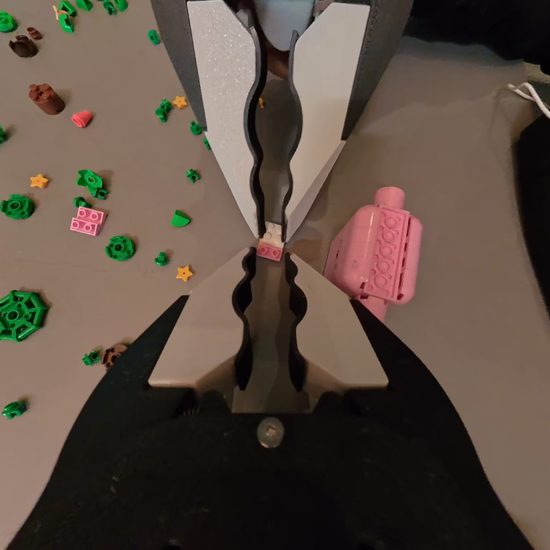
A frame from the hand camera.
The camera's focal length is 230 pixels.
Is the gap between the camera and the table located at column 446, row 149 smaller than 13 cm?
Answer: no
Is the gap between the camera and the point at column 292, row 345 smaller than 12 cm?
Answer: yes
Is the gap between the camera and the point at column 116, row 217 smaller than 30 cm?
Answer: yes
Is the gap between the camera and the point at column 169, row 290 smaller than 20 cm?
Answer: yes
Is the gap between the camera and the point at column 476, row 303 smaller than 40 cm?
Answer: yes
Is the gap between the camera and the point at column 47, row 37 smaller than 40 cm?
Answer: yes
